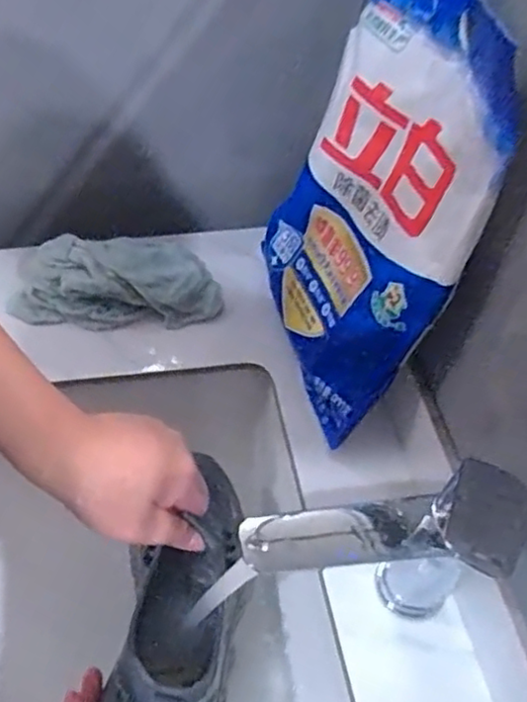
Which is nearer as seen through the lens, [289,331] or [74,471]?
[74,471]

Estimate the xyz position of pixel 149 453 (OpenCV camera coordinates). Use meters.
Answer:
(-0.073, 0.065, 0.396)

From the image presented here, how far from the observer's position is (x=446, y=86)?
1.484ft

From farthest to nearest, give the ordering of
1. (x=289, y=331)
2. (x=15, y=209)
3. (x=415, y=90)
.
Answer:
(x=15, y=209) → (x=289, y=331) → (x=415, y=90)

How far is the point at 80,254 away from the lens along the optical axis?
0.601 metres

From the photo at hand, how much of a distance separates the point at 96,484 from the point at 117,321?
0.260m

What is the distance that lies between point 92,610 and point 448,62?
59.2 cm

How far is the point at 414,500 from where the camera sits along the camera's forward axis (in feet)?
1.346

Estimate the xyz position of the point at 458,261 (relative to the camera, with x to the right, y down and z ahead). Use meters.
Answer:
(0.117, -0.054, 0.436)

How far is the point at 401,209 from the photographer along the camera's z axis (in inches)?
19.50

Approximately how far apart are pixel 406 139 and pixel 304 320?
0.167 m

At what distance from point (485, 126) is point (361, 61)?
0.498 feet

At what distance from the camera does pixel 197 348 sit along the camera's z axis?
61.2 centimetres

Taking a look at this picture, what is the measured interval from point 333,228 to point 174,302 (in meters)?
0.158

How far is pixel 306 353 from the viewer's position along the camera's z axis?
0.578m

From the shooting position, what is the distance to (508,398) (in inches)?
18.34

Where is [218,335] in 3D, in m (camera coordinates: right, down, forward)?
(-0.048, -0.012, 0.617)

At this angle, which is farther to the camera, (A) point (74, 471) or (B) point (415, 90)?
(B) point (415, 90)

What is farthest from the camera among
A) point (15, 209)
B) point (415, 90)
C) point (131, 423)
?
point (15, 209)

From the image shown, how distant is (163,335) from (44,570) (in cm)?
29.4

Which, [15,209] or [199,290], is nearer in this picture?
[199,290]

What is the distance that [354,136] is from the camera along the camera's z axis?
1.722ft

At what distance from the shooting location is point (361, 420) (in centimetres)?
54.6
